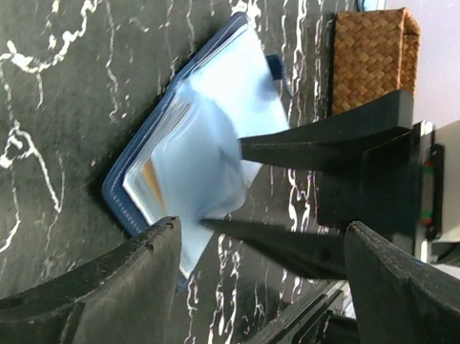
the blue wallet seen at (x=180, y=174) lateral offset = 1.8 inches left.
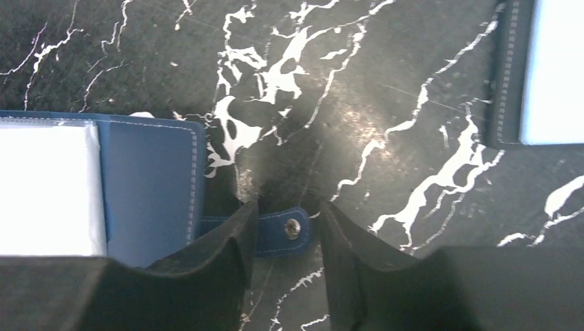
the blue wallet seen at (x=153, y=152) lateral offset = 2.4 inches left.
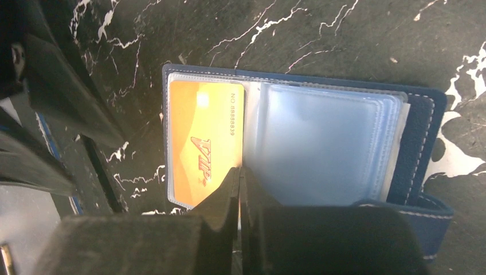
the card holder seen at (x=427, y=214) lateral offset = 3.0 inches right.
